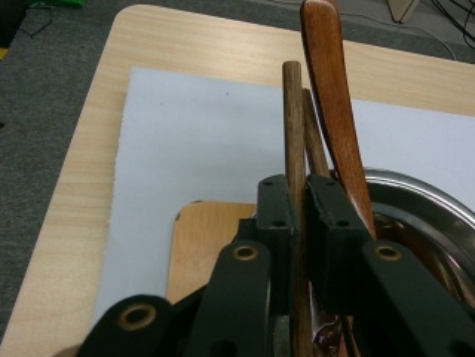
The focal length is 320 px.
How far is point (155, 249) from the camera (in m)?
0.156
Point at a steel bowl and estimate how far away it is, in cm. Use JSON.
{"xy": [446, 204], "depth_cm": 14.0}
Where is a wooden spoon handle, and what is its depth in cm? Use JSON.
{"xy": [330, 82], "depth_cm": 11.2}
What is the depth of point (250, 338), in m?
0.050
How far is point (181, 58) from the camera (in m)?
0.248
